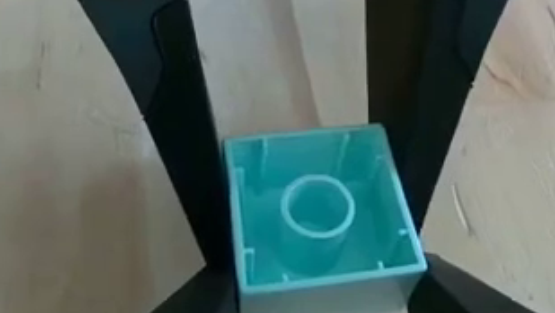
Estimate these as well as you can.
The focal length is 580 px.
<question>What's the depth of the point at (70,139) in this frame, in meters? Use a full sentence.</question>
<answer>Measured from the camera, the point at (70,139) is 0.144 m away.</answer>
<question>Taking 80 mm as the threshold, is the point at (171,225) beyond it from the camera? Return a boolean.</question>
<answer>True</answer>
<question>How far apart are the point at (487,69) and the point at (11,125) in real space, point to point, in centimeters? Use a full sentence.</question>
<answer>The segment joining the point at (487,69) and the point at (11,125) has a length of 12.9 cm.</answer>
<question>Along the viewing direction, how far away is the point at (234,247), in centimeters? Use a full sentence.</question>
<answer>In camera coordinates, the point at (234,247) has a depth of 9.7 cm.</answer>
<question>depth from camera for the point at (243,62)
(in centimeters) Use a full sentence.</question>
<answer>The depth of the point at (243,62) is 16.3 cm.</answer>
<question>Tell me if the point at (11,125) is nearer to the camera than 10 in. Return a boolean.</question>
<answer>True</answer>
